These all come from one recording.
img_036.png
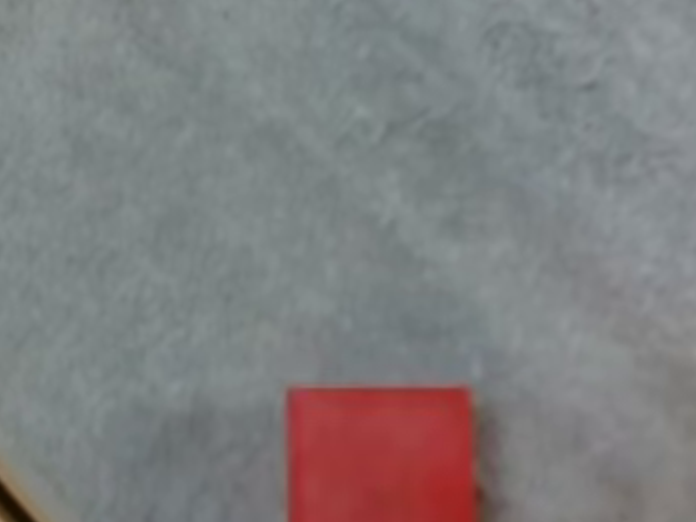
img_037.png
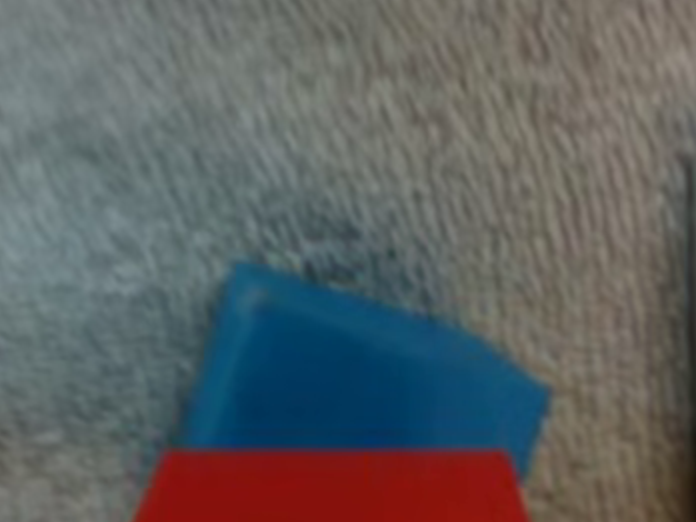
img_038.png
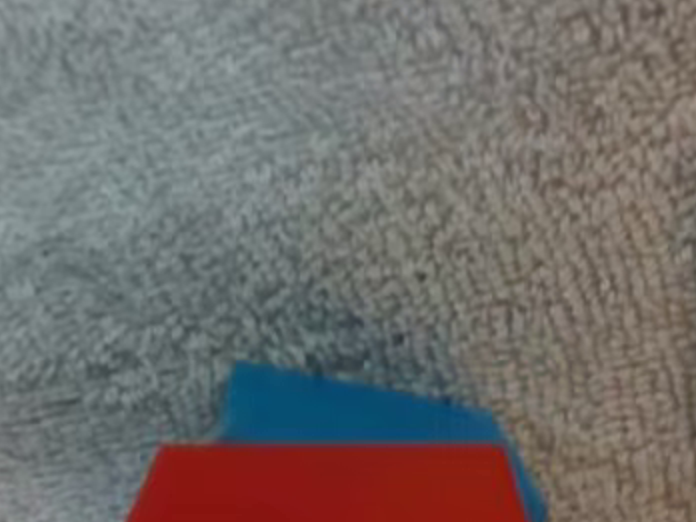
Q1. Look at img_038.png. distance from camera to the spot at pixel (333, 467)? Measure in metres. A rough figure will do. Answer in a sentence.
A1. Relative to the camera, the spot at pixel (333, 467) sits at a depth of 0.12 m.

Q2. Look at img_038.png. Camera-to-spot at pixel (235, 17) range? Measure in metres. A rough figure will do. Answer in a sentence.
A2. The estimated depth of the spot at pixel (235, 17) from the camera is 0.16 m.

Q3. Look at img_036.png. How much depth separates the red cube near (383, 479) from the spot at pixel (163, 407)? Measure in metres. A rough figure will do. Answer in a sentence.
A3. From the viewpoint, the spot at pixel (163, 407) is farther than the red cube near (383, 479) by approximately 0.04 m.

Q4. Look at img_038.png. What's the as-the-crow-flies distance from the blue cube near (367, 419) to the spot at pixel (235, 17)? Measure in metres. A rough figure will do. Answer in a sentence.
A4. distance from the blue cube near (367, 419) to the spot at pixel (235, 17) is roughly 0.06 m

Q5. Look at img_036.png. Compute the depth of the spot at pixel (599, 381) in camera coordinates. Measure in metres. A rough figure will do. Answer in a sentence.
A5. The distance between the camera and the spot at pixel (599, 381) comes out to 0.28 m.

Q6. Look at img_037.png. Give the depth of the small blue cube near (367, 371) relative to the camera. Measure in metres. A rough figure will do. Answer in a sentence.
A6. In camera coordinates, the small blue cube near (367, 371) has a depth of 0.15 m.

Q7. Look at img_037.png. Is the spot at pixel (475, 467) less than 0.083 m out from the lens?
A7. no

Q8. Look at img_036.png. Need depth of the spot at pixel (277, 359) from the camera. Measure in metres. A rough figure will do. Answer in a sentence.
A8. From where the picture was taken, the spot at pixel (277, 359) is about 0.29 m away.

